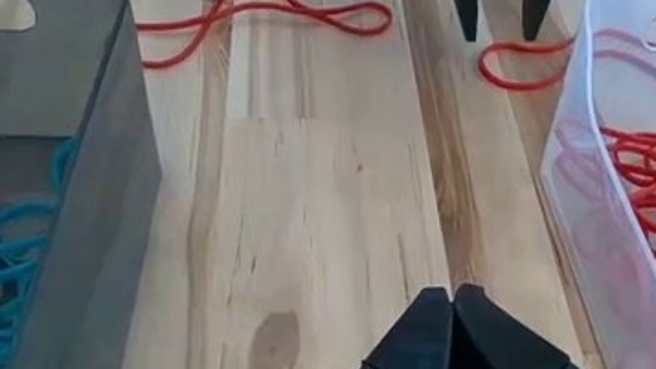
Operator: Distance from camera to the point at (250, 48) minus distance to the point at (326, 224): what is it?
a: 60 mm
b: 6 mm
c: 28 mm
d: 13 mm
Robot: a: 60 mm
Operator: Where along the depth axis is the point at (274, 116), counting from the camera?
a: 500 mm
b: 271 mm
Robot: b: 271 mm
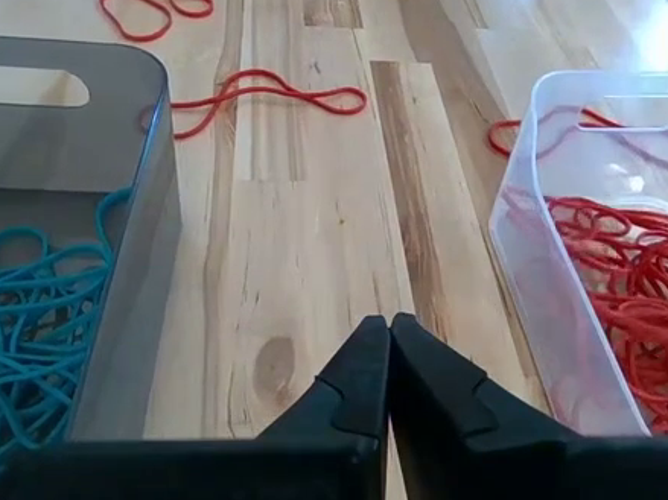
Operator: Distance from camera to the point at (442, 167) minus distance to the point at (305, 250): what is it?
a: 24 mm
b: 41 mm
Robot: b: 41 mm
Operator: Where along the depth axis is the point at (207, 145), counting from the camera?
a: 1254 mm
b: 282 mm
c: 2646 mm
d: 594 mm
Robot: b: 282 mm
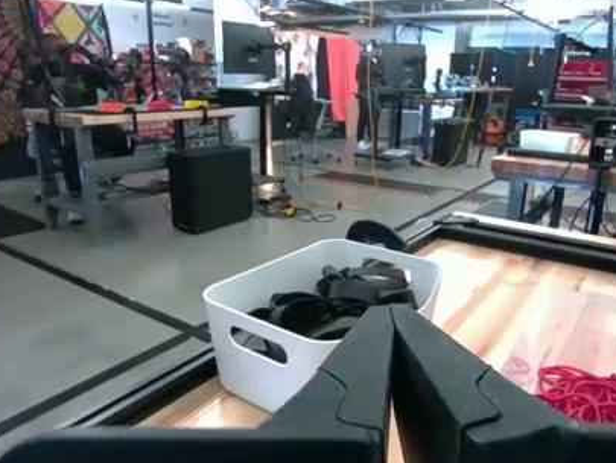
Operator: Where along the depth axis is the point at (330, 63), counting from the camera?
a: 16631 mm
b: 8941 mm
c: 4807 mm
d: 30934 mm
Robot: c: 4807 mm
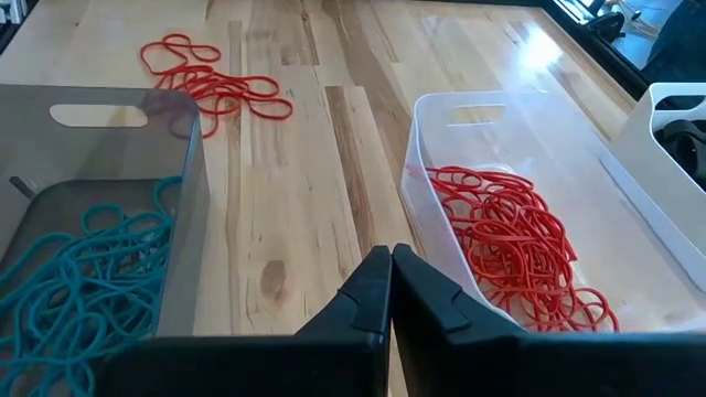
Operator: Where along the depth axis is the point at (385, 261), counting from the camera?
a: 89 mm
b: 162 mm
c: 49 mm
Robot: a: 89 mm
